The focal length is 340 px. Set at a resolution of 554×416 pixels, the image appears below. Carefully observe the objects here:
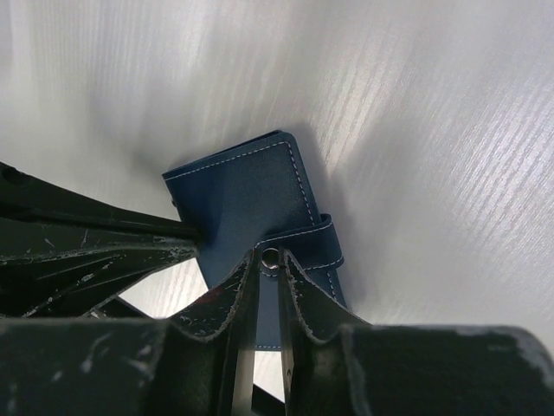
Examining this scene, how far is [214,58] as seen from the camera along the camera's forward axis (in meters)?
0.15

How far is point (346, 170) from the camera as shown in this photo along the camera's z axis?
0.479 feet

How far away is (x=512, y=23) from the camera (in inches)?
4.26

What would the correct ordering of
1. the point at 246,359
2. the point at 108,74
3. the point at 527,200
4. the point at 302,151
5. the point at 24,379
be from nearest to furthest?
the point at 24,379 → the point at 246,359 → the point at 527,200 → the point at 302,151 → the point at 108,74

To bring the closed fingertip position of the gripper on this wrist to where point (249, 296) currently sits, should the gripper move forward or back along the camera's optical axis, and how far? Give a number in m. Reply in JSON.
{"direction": "back", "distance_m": 0.054}

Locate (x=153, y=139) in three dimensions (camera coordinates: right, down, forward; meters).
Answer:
(-0.067, -0.038, 0.183)

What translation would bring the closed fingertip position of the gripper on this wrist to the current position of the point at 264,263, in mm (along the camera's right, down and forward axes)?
(-2, 3, 4)

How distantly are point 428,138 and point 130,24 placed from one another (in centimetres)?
14.9

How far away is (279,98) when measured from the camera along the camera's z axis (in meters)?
0.15

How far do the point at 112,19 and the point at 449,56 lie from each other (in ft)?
0.52

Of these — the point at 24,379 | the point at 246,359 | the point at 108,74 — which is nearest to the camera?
the point at 24,379

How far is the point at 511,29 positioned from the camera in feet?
0.36

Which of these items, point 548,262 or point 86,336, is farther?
point 548,262

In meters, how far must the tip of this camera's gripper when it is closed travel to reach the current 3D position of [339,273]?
0.04

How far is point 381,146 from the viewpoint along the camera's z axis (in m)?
0.14

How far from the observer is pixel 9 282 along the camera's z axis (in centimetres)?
13.6

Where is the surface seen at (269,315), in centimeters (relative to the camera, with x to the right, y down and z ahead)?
(-0.4, 5.4, 17.6)

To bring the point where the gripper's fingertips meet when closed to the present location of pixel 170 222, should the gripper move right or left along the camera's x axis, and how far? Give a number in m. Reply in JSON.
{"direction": "left", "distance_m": 0.048}

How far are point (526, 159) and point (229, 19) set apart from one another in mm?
129

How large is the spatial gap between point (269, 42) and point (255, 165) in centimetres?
5.2

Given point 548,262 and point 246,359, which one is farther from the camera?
point 548,262

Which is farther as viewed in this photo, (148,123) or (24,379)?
(148,123)

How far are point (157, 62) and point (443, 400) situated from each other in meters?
0.18

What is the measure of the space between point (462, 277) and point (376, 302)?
0.130ft

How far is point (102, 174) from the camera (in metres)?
0.21

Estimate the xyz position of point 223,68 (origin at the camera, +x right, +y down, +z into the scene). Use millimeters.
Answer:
(-24, -64, 153)

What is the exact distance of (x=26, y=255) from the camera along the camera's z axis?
118 millimetres
